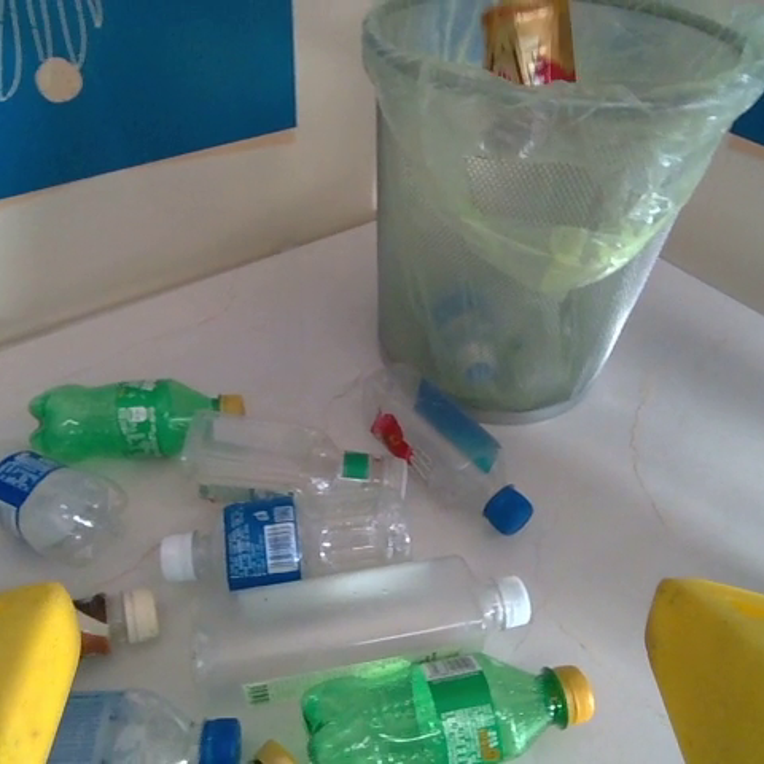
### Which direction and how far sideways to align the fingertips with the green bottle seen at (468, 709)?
right by 5.8 cm

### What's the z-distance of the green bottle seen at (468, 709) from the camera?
32.1 cm

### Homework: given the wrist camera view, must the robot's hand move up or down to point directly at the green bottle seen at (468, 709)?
down

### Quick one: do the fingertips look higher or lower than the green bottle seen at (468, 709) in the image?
higher

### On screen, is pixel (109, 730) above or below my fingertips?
below

